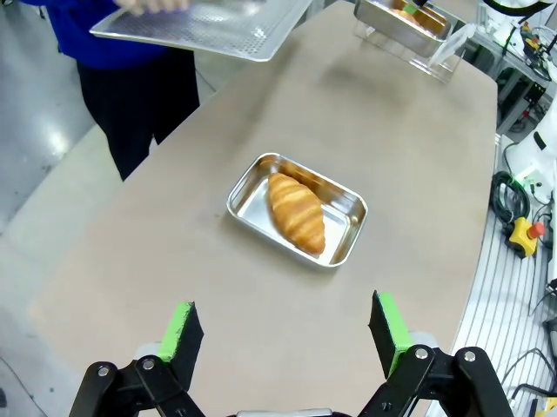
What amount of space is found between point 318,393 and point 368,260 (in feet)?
0.700

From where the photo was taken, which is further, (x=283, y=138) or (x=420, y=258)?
(x=283, y=138)

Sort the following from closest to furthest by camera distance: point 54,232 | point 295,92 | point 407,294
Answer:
point 407,294
point 295,92
point 54,232

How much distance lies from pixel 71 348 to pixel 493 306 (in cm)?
83.6

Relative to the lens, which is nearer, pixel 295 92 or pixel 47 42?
pixel 295 92

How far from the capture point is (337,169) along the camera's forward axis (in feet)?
1.789

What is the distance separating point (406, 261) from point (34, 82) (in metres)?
2.751

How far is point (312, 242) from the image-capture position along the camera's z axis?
0.445m

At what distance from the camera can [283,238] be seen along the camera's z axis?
46.8 centimetres

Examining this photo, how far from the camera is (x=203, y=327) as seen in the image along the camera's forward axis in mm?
402

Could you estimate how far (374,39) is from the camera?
2.555 feet

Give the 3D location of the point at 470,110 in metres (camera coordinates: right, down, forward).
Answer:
(0.504, -0.270, 0.695)

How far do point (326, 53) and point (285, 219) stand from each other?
0.495 m

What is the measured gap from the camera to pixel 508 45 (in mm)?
1184

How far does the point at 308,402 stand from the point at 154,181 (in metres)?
0.412

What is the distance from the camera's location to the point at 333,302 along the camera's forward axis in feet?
1.435

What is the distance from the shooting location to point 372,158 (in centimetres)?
56.8

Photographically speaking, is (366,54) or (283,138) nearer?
(283,138)

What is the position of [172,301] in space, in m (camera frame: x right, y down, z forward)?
(-0.148, 0.123, 0.412)

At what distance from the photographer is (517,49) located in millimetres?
1167

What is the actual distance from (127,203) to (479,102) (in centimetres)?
89.5

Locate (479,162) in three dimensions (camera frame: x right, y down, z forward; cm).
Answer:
(45.7, -11.7, 61.1)

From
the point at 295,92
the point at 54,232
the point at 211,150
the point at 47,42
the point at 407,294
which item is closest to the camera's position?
the point at 407,294
